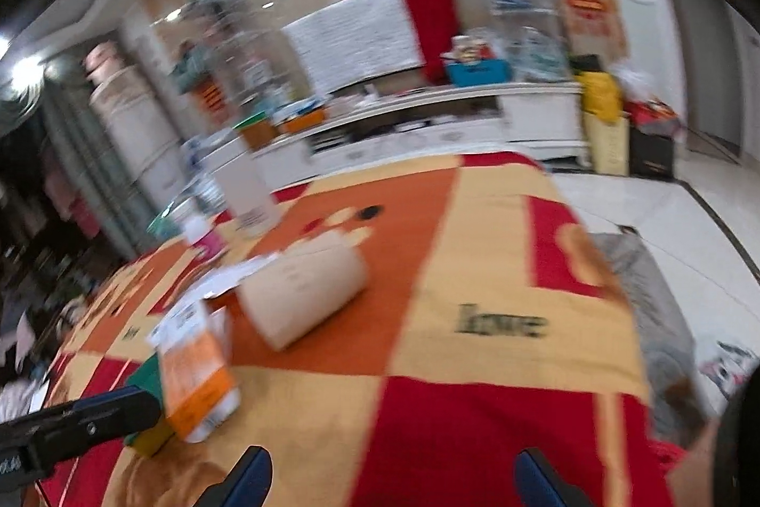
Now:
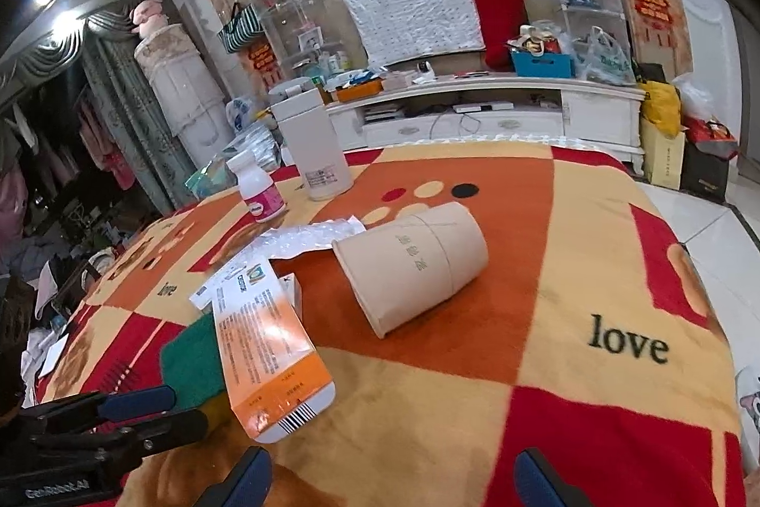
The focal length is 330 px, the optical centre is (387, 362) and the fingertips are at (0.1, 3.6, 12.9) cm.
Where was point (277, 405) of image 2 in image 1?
[197, 412]
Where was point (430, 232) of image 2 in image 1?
[312, 259]
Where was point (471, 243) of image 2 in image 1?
[347, 263]
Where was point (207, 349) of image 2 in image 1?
[156, 378]
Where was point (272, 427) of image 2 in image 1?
[195, 430]
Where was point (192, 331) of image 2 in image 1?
[147, 366]
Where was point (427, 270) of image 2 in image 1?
[308, 292]
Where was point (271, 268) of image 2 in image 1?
[202, 306]
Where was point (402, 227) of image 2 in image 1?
[289, 258]
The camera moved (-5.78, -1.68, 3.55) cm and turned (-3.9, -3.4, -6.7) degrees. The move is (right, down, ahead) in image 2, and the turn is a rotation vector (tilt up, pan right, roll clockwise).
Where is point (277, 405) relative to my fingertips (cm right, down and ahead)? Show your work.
Match in image 1: (197, 412)
Lens distortion: too large to triangulate
Depth by eye ~ 15.8 cm
Right of the camera ~ -5.5 cm
Down from the camera ~ 2.2 cm
From the fingertips = (right, down, depth) - fingertips = (-5.5, 2.2, 15.8) - (0.1, 3.6, 12.9) = (-5.6, -1.4, 2.9) cm
Between the fingers? no
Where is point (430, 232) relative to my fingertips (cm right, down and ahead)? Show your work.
Match in image 1: (312, 259)
Lens distortion: too large to triangulate
Depth by eye ~ 18.5 cm
Right of the camera ~ 2.6 cm
Down from the camera ~ -7.8 cm
From the fingertips = (right, down, depth) - fingertips = (2.6, -7.8, 18.5) - (0.1, 3.6, 12.9) = (2.5, -11.4, 5.6) cm
Between the fingers? no
